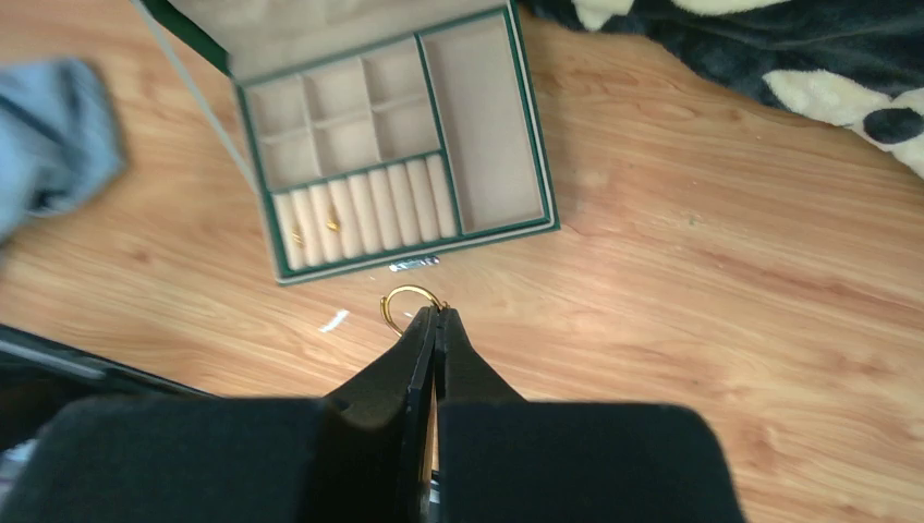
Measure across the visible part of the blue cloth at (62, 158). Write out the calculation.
True size ≈ 14.0 cm
Endpoints: (62, 59), (62, 213)
Apparent size = 213 - 59 = 154 px
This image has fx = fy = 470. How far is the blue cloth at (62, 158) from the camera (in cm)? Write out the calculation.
Distance from the camera = focal length · true size / apparent size = 470 · 14.0 / 154 = 42.7 cm
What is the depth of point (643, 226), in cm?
38.9
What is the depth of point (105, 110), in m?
0.44
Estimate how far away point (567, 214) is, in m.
0.40
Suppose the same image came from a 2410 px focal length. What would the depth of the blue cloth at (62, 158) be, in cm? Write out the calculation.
Distance from the camera = focal length · true size / apparent size = 2410 · 14.0 / 154 = 219.1 cm
